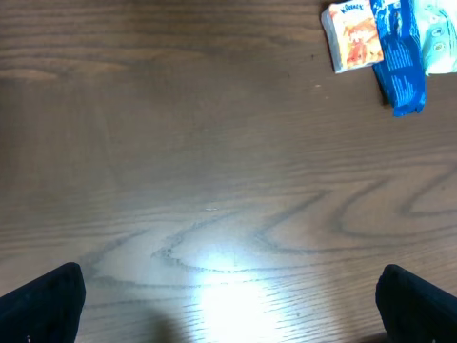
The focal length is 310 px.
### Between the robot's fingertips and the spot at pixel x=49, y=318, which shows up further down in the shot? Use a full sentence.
The spot at pixel x=49, y=318 is further down in the shot.

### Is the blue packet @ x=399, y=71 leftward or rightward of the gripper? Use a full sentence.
For alignment with the blue packet @ x=399, y=71, the direction of travel is right.

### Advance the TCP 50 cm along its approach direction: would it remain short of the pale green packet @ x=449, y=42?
No.

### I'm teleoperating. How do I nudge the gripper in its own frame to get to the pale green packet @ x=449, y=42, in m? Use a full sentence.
Move 0.270 m to the right, 0.050 m up and 0.335 m forward.

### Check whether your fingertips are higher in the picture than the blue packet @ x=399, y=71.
No.

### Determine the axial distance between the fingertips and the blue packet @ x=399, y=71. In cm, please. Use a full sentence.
For the fingertips to be even with the blue packet @ x=399, y=71, the arm must advance 31.0 cm.

